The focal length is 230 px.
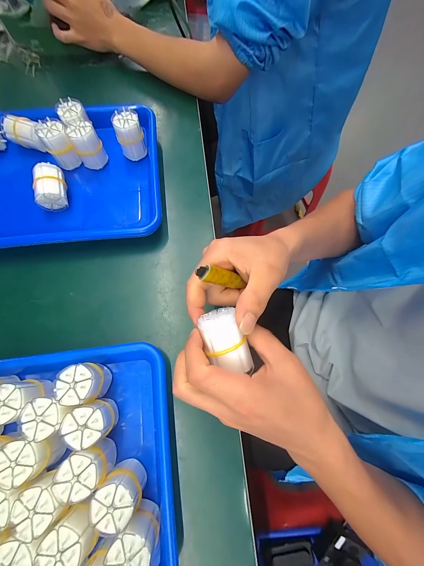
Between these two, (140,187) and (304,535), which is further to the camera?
(304,535)

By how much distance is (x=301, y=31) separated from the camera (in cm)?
35.6

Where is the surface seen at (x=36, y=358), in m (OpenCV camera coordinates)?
(-0.208, 0.091, 0.265)

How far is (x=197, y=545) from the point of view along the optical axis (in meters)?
0.23

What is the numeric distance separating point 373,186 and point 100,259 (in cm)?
39.1

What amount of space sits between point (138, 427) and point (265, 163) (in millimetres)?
659

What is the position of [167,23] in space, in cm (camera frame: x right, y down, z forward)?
(-10.3, -59.1, 55.2)

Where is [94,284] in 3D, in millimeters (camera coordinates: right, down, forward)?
(-169, 5, 326)

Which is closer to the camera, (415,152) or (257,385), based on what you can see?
(257,385)

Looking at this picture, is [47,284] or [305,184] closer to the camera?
[47,284]

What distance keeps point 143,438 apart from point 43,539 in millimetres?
106

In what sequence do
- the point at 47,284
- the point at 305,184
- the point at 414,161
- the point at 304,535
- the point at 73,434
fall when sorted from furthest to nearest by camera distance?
the point at 305,184
the point at 304,535
the point at 47,284
the point at 414,161
the point at 73,434

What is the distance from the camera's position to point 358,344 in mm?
357

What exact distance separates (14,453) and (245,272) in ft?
0.90

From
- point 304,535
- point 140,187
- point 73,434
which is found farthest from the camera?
point 304,535

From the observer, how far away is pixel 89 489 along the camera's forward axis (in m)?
0.20

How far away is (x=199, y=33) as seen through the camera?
1282 mm

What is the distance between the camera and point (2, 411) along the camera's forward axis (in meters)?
0.21

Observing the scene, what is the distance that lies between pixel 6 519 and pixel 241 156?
2.522ft

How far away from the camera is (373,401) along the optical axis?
0.30 metres

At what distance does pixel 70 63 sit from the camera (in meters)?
0.49

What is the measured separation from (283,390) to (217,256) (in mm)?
126

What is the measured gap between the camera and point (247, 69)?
1.321 ft
